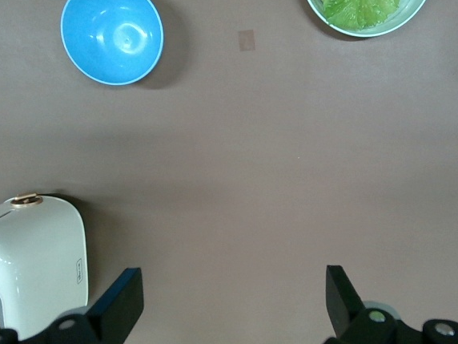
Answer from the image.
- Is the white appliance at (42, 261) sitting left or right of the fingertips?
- left
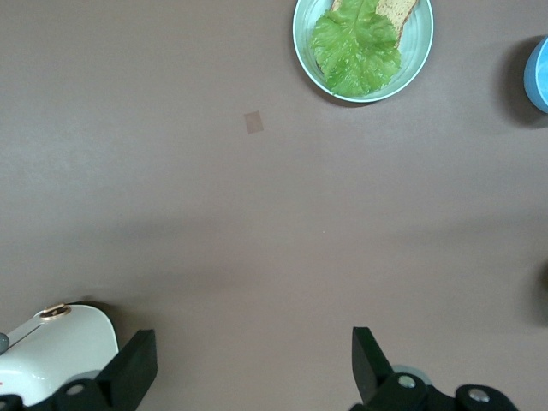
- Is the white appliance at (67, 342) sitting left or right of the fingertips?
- left
